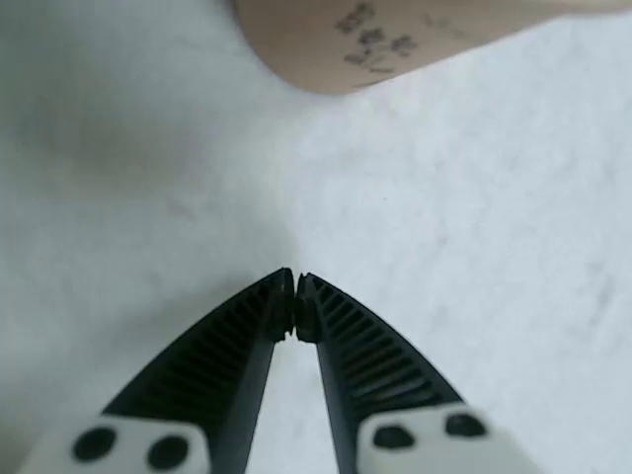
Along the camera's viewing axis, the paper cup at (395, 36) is 8 centimeters out.
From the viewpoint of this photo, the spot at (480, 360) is 18 centimeters away.
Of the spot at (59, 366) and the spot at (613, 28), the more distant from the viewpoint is the spot at (613, 28).
